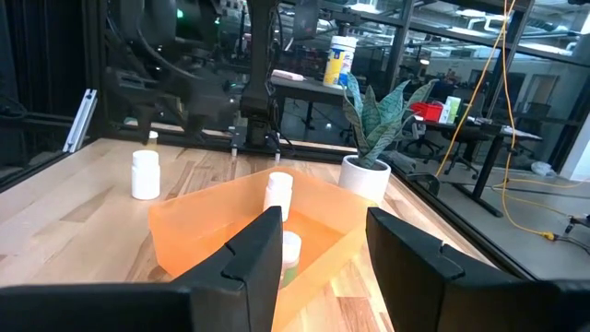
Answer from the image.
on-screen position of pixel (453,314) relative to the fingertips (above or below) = Below.
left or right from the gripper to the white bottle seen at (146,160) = Left.
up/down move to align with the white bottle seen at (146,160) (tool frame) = 9.2 centimetres down.
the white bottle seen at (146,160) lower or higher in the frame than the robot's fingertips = Higher.
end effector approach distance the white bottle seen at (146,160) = 32.4 centimetres.
